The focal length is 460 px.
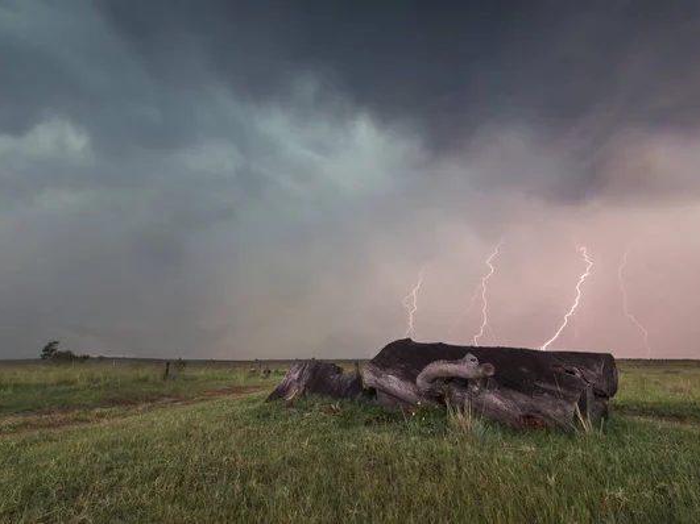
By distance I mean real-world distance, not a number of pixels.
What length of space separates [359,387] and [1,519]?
33.2ft

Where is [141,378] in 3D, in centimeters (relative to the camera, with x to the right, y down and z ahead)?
(-1504, 848, 3286)

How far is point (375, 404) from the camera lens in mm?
12887

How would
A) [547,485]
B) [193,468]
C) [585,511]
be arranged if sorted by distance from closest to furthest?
[585,511] < [547,485] < [193,468]

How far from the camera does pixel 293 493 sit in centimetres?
541

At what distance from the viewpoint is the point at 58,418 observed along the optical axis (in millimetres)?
16834

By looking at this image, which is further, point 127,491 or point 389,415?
point 389,415

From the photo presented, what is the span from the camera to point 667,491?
17.3 ft

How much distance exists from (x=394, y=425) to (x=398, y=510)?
17.4 feet

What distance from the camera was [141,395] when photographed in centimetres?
2587

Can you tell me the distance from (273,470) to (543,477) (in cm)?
354

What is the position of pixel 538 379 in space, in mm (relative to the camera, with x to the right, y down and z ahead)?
(4355, 2743, 10554)

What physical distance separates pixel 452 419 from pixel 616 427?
166 inches

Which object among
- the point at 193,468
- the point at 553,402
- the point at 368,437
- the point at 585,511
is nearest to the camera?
the point at 585,511

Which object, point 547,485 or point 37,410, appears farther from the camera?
point 37,410

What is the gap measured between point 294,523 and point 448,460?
2.78m

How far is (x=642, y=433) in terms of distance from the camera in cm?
947

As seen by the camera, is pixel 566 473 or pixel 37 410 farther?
pixel 37 410

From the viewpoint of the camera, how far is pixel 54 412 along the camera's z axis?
19.2m

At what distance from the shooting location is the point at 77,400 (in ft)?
73.7

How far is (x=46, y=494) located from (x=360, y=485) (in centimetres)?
405

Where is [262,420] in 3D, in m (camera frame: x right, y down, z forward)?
(-2.14, 3.92, 11.19)

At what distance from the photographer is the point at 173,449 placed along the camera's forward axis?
7.76m
